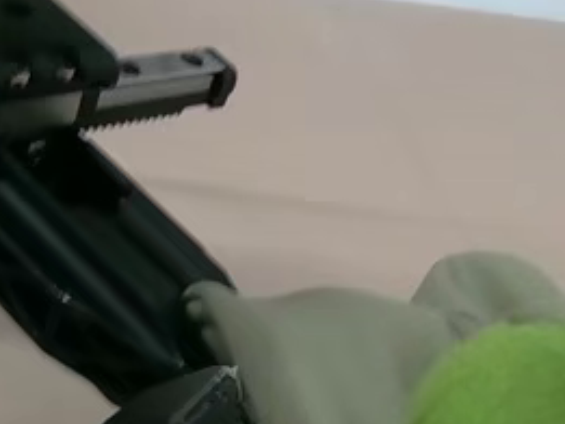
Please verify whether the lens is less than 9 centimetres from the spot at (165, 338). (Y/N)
N

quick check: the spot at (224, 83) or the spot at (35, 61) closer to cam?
spot at (35, 61)

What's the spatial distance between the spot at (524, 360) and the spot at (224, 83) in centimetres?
12.0

